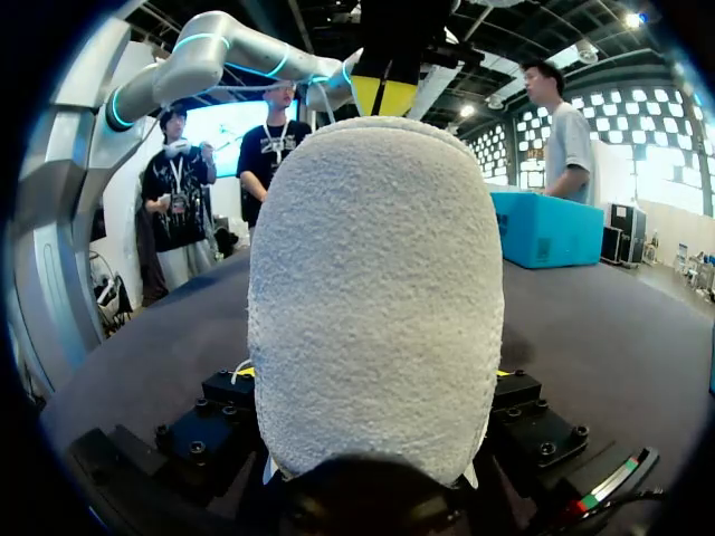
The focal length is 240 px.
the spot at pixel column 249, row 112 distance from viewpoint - 4.5 feet
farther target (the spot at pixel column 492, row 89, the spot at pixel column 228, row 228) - the spot at pixel column 492, row 89
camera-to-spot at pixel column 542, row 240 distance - 1.2 feet
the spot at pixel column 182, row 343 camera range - 0.6 feet
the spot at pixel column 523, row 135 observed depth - 14.5 feet
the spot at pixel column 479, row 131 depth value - 19.5 feet
